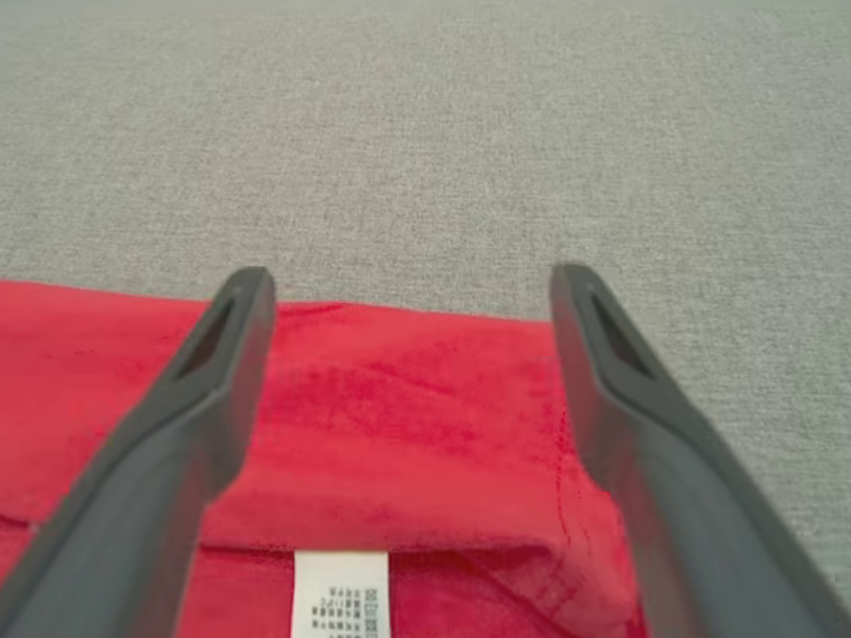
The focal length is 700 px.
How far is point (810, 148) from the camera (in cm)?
29.2
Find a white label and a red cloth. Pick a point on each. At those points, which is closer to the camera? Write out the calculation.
White label: pixel (341, 620), depth ≈ 17.1 cm
Red cloth: pixel (386, 400), depth ≈ 20.4 cm
Depths: 17.1 < 20.4
Closer to the camera: white label
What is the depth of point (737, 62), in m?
0.345
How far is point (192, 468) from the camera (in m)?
0.076
